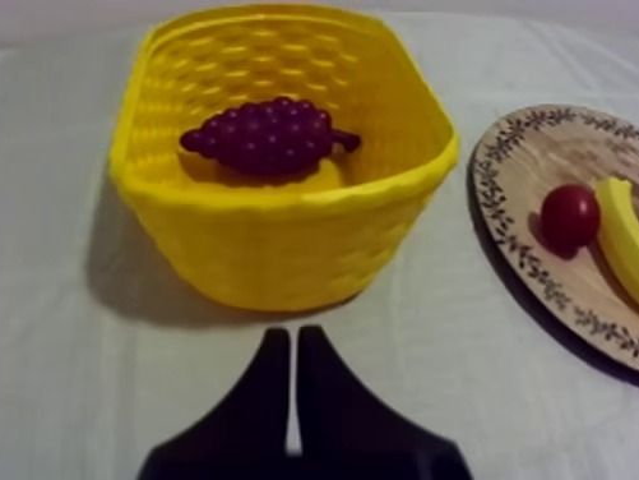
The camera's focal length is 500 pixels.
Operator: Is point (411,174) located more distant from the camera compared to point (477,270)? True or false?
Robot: false
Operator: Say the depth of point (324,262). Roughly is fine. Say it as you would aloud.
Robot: twenty-seven centimetres
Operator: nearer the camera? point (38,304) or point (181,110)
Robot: point (38,304)
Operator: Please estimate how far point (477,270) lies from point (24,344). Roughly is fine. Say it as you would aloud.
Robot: thirty-two centimetres
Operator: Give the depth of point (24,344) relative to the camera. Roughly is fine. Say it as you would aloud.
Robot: twenty-eight centimetres
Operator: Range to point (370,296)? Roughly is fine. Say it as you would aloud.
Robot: thirty-three centimetres
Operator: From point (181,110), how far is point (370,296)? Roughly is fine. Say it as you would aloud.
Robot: twenty-two centimetres
